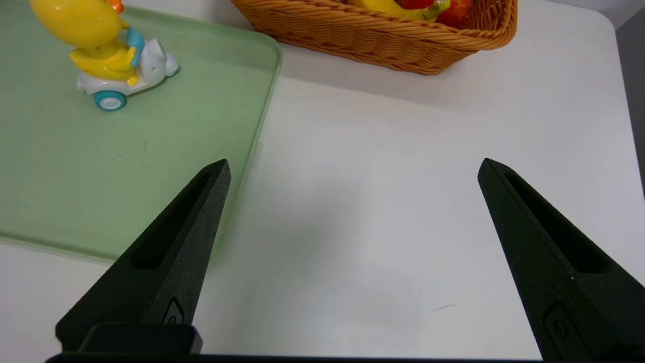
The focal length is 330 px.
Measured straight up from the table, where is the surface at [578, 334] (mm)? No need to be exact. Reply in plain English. Relative to the table, the height of the surface at [578, 334] is 221mm.
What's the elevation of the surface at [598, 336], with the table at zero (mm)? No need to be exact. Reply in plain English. The surface at [598, 336] is 227mm above the table.
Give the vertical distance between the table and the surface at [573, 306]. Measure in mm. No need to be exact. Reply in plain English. The surface at [573, 306] is 222mm above the table.
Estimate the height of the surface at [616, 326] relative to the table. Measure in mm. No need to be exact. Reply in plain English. Relative to the table, the height of the surface at [616, 326] is 230mm.
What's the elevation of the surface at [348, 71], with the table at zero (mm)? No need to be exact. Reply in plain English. The surface at [348, 71] is 0mm above the table.
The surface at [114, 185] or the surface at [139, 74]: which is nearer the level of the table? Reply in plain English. The one that's lower is the surface at [114, 185].
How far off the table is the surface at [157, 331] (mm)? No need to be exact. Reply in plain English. The surface at [157, 331] is 228mm above the table.
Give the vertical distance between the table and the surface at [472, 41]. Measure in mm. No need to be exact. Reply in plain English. Relative to the table, the height of the surface at [472, 41] is 86mm.
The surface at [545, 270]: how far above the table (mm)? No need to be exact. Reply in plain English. The surface at [545, 270] is 214mm above the table.
